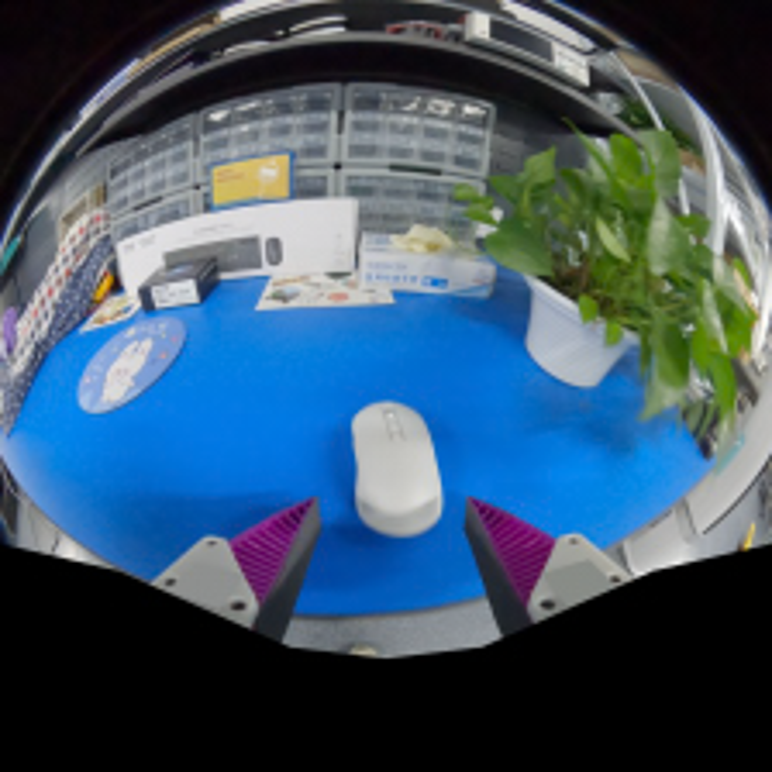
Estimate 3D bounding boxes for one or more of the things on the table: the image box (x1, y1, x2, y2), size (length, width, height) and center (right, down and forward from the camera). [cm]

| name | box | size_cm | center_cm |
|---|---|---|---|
| white computer mouse | [352, 403, 441, 538] | [10.8, 5.8, 3.5] | [0.6, 6.0, 22.0] |

